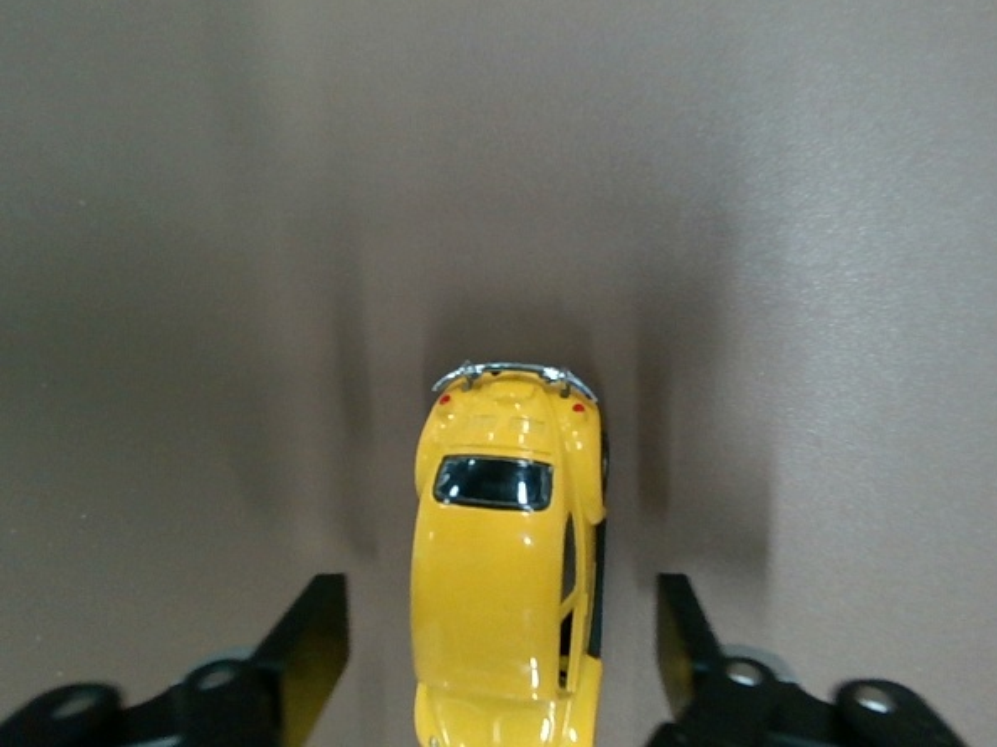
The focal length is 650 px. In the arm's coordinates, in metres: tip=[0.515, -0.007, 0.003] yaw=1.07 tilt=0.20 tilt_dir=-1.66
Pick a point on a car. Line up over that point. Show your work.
Car: at (504, 571)
Going straight down, the gripper lands at: (501, 597)
Offset right in the picture ≈ 0.006 m
Offset up in the picture ≈ 0.018 m
Picture right, in the arm's axes = (cos(yaw), sin(yaw)) = (cos(1.07), sin(1.07)) = (0.480, 0.877)
Picture up, in the arm's axes = (-sin(yaw), cos(yaw)) = (-0.877, 0.480)
Move = offset right · picture right + offset up · picture up = 0.006 · (0.480, 0.877) + 0.018 · (-0.877, 0.480) = (-0.013, 0.014) m
Goal = tip + move = (0.515, -0.007) + (-0.013, 0.014) = (0.502, 0.007) m
Length of the move = √((-0.013)² + 0.014²) = 0.019 m
Lined up before moving (within 0.02 m)? 0.019 < 0.02, so yes
